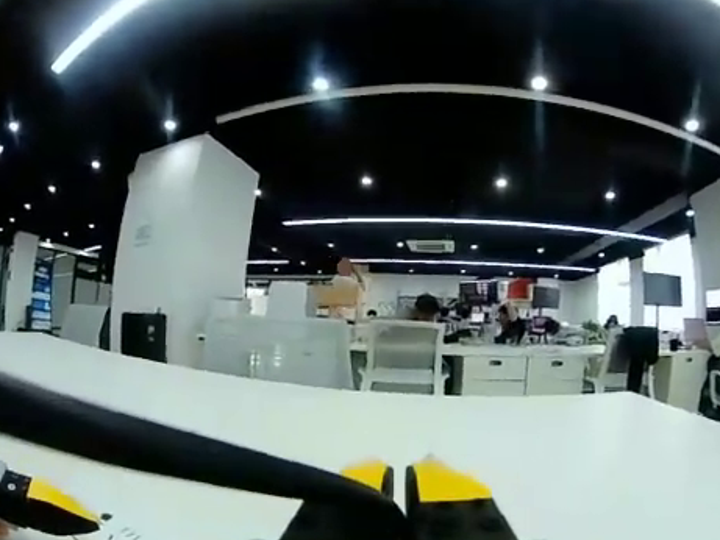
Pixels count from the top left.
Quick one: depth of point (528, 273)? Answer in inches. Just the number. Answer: 180.7
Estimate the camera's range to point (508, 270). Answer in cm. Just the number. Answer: 460.6
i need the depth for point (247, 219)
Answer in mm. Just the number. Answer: 3309
